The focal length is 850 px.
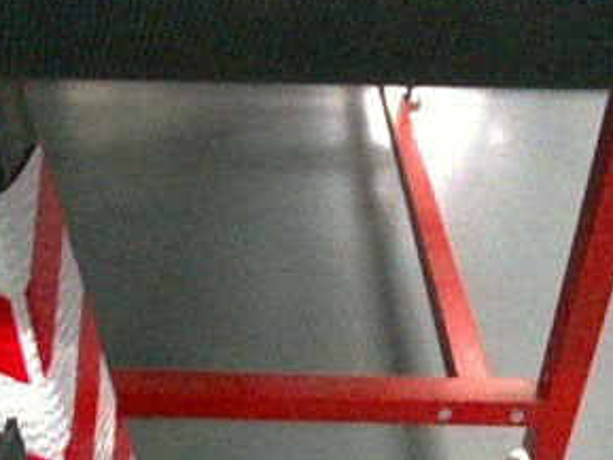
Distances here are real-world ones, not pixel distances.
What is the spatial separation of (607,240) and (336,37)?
0.744 meters

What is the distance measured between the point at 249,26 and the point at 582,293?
780 millimetres

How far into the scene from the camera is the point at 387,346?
1.207m

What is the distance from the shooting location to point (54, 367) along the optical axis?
57.5 cm

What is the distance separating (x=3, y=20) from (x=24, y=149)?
0.454 m

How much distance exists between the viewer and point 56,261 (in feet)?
1.980

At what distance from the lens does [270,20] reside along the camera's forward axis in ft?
0.423

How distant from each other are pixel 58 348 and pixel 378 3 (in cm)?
51.1

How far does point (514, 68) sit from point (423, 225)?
1104 millimetres

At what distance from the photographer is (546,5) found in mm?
133

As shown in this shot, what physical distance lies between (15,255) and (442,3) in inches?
17.89

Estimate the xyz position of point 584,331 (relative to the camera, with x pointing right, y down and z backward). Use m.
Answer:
(0.282, 0.104, -0.873)

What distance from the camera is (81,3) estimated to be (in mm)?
126

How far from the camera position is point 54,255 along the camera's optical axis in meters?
0.599

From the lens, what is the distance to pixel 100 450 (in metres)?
0.671

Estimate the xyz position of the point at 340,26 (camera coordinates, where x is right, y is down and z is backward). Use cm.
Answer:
(0.5, -3.1, -13.2)

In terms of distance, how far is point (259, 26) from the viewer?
13.0 cm

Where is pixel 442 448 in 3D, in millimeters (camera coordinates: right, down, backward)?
(167, 271, -1045)
